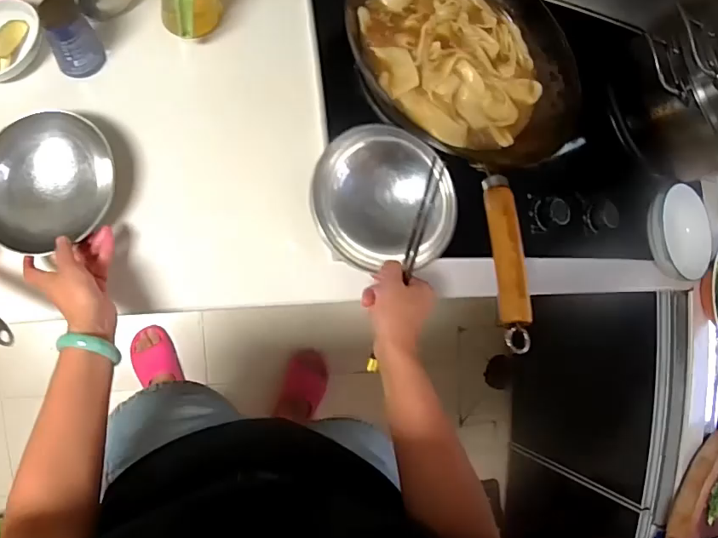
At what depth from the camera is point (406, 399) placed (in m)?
0.47

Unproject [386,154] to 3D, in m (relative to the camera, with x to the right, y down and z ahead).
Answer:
(0.034, -0.128, 0.578)

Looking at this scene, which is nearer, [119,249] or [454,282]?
[119,249]

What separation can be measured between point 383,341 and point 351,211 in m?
0.17

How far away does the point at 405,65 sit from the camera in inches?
23.85

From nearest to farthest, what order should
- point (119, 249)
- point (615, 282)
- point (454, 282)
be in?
point (119, 249) < point (454, 282) < point (615, 282)

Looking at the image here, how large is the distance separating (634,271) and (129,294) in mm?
982

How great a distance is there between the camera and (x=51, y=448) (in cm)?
35.6

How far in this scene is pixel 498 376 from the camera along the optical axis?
1.64 meters

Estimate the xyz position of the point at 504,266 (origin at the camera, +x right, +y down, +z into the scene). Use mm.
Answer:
(147, -5, 510)

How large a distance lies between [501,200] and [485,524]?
0.31 m

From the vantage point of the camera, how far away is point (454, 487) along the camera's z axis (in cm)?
41.6

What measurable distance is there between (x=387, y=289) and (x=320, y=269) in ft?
0.69

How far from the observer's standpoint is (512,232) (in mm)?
518

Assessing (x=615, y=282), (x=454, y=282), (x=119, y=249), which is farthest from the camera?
(x=615, y=282)

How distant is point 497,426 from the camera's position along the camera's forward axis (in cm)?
162.7

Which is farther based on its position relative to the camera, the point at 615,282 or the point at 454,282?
the point at 615,282

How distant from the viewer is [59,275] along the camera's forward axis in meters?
0.47

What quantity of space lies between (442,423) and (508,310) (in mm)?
129

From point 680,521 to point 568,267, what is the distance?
603mm

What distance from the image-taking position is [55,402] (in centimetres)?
38.7

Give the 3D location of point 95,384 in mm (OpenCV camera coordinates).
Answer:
(-236, 103, 420)
